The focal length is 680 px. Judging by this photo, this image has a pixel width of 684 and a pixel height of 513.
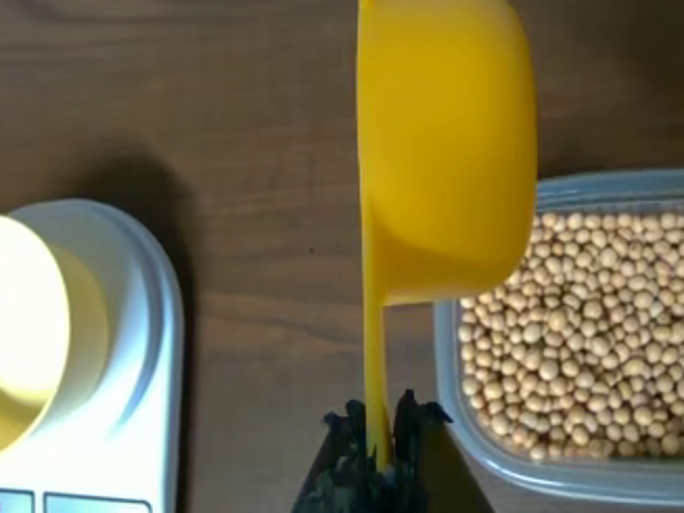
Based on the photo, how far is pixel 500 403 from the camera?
0.26 metres

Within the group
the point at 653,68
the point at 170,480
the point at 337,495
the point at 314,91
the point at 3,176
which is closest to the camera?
the point at 337,495

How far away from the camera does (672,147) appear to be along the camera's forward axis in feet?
1.05

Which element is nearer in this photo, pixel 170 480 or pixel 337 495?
pixel 337 495

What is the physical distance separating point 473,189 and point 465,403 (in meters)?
0.18

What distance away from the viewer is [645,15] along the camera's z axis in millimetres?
335

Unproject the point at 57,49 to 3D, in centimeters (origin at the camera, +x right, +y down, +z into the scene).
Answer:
(-19.0, -13.9, 45.4)

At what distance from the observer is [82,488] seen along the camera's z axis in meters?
0.37

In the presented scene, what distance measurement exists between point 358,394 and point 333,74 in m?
0.18

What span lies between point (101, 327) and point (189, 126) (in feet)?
0.44

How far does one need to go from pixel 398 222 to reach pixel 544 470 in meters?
0.18

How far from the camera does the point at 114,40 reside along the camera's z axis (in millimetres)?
439

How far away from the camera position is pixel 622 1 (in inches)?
13.36

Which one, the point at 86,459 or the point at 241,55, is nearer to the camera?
the point at 86,459

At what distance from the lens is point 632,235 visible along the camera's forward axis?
0.27 m

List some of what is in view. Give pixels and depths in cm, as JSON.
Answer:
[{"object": "bright yellow scoop", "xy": [436, 137], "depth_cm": 9.7}]

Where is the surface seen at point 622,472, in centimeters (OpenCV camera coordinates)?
(10.1, 7.7, 24.2)

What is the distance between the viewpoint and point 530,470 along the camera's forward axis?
249mm
